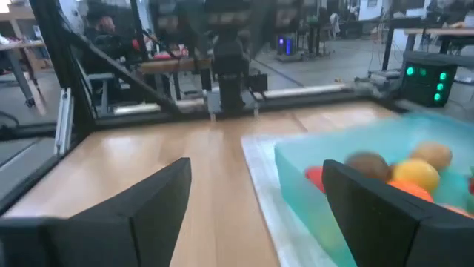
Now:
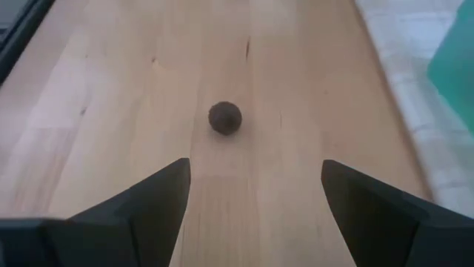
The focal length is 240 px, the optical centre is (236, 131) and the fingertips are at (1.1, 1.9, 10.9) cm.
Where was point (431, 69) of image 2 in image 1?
[282, 192]
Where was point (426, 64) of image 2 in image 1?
[279, 190]
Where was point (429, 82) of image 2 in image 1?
[282, 200]
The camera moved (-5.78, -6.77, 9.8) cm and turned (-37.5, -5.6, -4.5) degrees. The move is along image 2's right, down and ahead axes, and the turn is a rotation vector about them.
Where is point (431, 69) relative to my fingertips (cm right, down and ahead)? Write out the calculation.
In image 1: (282, 192)
Lens distortion: small
Corrected for the turn = (282, 192) rotated by (37.5, 5.6, 4.5) degrees = (312, 32)
Shift in x = 312 - 431 = -119 px
Pixels from centre = 312 - 236 = 76 px
Depth = (focal length · move right - pixels from centre · move ahead) / shift = (240 · (-5.78) - 76 · 9.8) / (-119) = (-1387.2 - 744.8) / (-119) = -2132 / (-119) = 17.9 cm
Right of the camera ≈ 14.8 cm
Down from the camera ≈ -4.7 cm
From the fingertips = (right, down, depth) - fingertips = (14.8, -4.7, 17.9) - (1.1, 1.9, 10.9) = (13.7, -6.6, 7.0) cm
Between the fingers? no
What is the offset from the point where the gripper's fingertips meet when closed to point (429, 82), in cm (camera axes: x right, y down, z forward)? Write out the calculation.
In image 1: (282, 200)
Lens distortion: small
Corrected for the turn = (282, 200) rotated by (37.5, 5.6, 4.5) degrees = (310, 41)
Shift in x = 310 - 429 = -119 px
Pixels from centre = 310 - 236 = 74 px
Depth = (focal length · move right - pixels from centre · move ahead) / shift = (240 · (-5.78) - 74 · 9.8) / (-119) = (-1387.2 - 725.2) / (-119) = -2112.4 / (-119) = 17.8 cm
Right of the camera ≈ 14.5 cm
Down from the camera ≈ -3.6 cm
From the fingertips = (right, down, depth) - fingertips = (14.5, -3.6, 17.8) - (1.1, 1.9, 10.9) = (13.4, -5.5, 6.9) cm
Between the fingers? no
